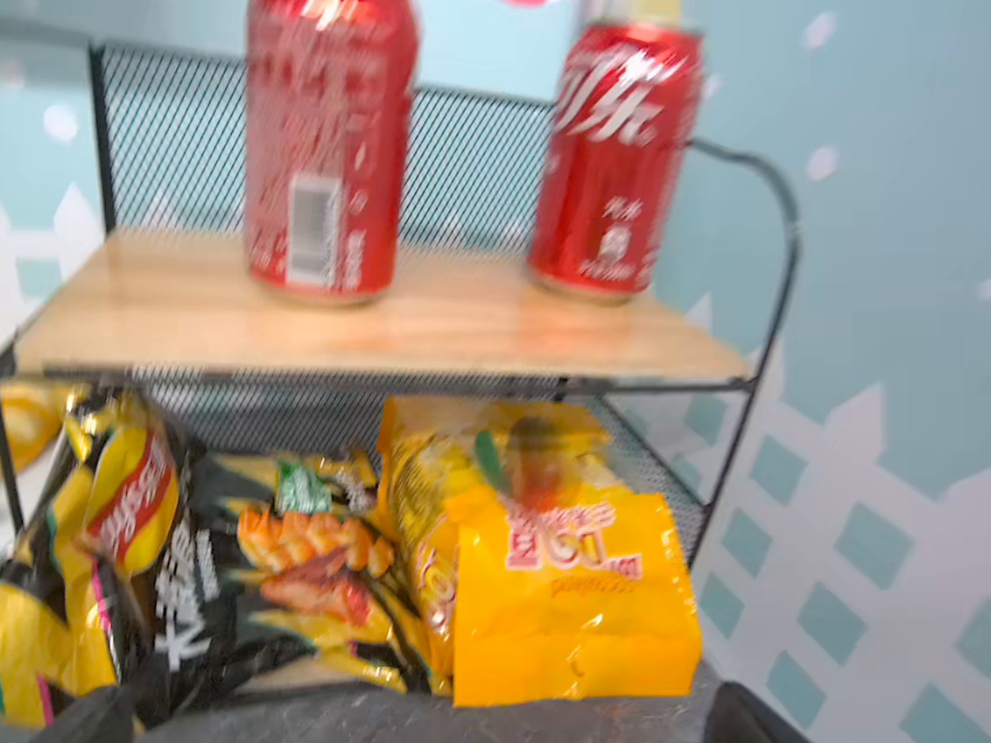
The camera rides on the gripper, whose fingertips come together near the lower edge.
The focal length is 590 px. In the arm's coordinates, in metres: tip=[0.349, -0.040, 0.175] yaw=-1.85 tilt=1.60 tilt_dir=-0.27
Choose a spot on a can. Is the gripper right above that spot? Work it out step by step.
Can: at (329, 23)
Going straight down, the gripper lands: below the picture
Error right in the picture ≈ -0.038 m
Error up in the picture ≈ 0.162 m
Picture right, in the arm's axes = (cos(yaw), sin(yaw)) = (cos(-1.85), sin(-1.85)) = (-0.276, -0.961)
Picture up, in the arm's axes = (-sin(yaw), cos(yaw)) = (0.961, -0.276)
Move = error right × picture right + error up × picture up = -0.038 × (-0.276, -0.961) + 0.162 × (0.961, -0.276) = (0.166, -0.008) m
Goal = tip + move = (0.349, -0.040) + (0.166, -0.008) = (0.515, -0.048) m
Distance to move = √(0.166² + (-0.008)²) = 0.166 m
Lined up (within 0.02 m)? 0.166 ≥ 0.02, so no
